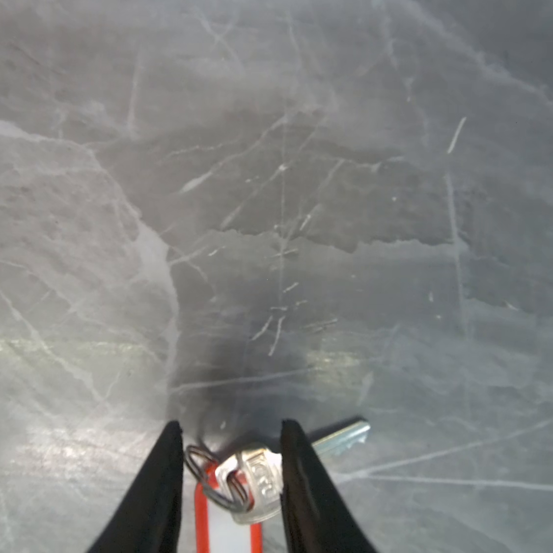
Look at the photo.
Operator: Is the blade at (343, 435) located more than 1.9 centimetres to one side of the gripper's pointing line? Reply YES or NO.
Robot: YES
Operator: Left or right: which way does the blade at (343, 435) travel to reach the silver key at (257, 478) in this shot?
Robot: left
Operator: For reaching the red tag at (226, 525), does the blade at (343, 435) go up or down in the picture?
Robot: down
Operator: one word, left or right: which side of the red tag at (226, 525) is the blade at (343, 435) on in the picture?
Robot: right
